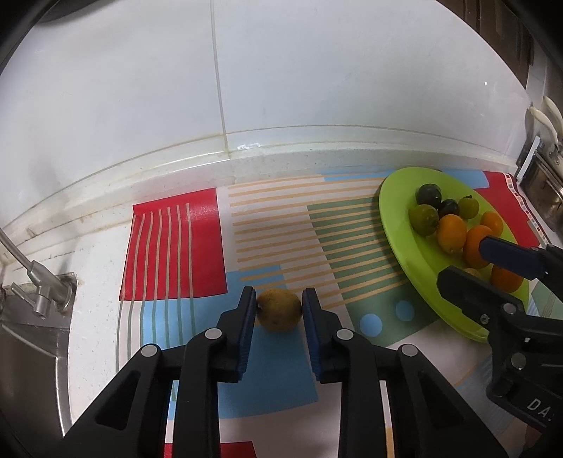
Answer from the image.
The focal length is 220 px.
lens-to-yellow-brown fruit at pixel (279, 310) distance ... 4 in
foreground pick, the tiled wall at pixel (282, 70) vs the surface at (210, 358) ... the surface at (210, 358)
depth to the mat at pixel (274, 226) ... 7 in
the surface at (306, 189) distance from viewpoint ... 8 in
depth to the surface at (116, 176) ... 6 in
the surface at (392, 102) depth value ... 7 in
